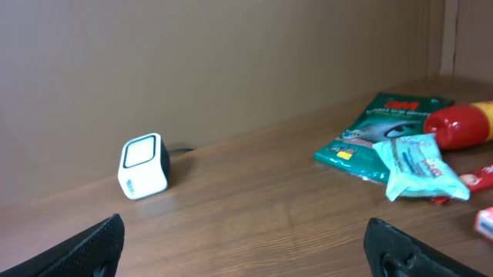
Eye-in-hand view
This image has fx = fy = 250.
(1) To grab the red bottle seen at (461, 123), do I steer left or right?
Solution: Right, as far as I can tell.
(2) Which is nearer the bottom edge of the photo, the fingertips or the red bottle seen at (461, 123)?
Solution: The fingertips are nearer the bottom of the photo than the red bottle seen at (461, 123).
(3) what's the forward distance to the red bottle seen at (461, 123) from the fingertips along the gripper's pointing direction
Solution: That'd be 246 millimeters.
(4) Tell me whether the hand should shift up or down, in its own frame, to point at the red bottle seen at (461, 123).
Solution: The gripper should go down.
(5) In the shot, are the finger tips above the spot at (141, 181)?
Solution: No.
